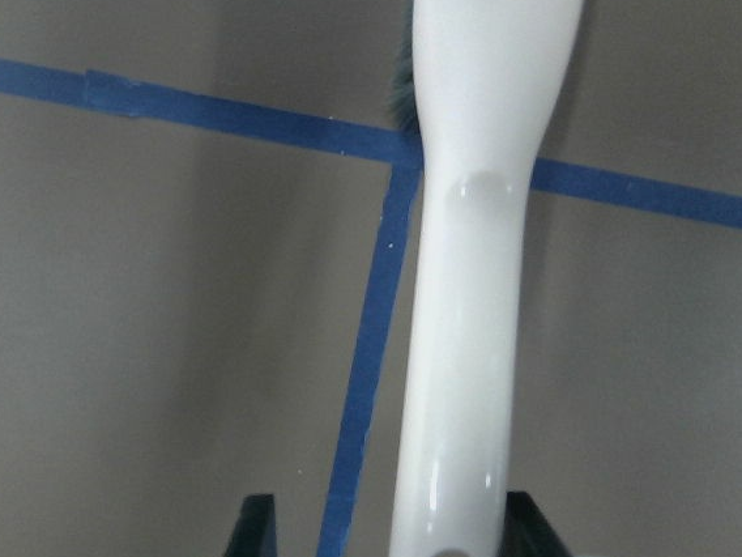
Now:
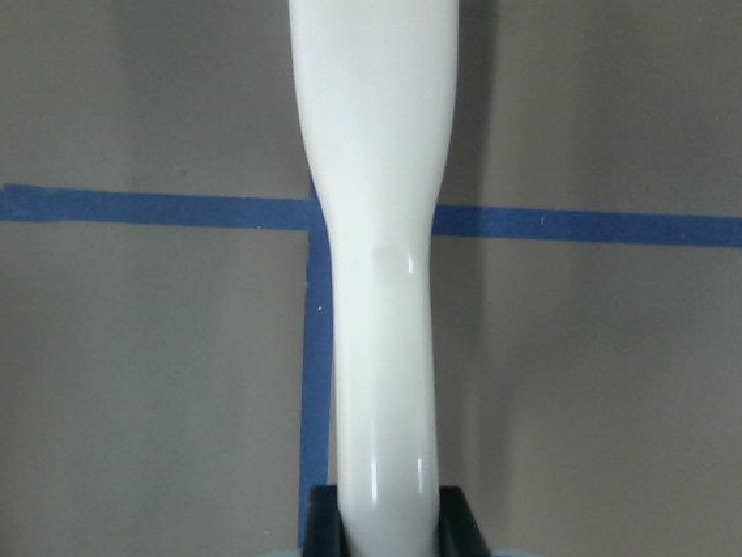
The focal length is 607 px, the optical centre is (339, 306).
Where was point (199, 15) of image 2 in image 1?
out of view
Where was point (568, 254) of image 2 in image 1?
[650, 225]
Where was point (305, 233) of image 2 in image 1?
[388, 165]
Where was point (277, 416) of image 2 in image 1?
[329, 351]
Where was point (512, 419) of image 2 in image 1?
[566, 387]
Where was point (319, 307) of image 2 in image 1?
[390, 245]
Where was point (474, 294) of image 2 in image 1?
[549, 253]
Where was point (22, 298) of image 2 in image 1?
[87, 192]
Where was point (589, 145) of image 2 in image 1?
[688, 117]
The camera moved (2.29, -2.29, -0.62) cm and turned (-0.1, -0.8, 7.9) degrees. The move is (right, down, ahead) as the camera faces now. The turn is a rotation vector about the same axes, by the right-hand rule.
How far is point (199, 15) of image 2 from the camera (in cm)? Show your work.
Same point in image 1: out of view, so can't triangulate
Depth by eye ≈ 18.5 cm
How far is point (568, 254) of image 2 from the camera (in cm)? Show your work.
Same point in image 1: (650, 225)
Lens distortion: small
Corrected for the turn = (650, 225) rotated by (0.1, 0.8, -7.9) degrees = (647, 180)
Disparity in x = 647 - 568 = 79 px
Pixels from centre = 647 - 339 = 308 px
Depth = (focal length × move right - pixels from centre × move ahead) / disparity = (607 × 2.29 - 308 × (-0.62)) / 79 = (1390.03 - (-190.96)) / 79 = 1580.99 / 79 = 20.0 cm
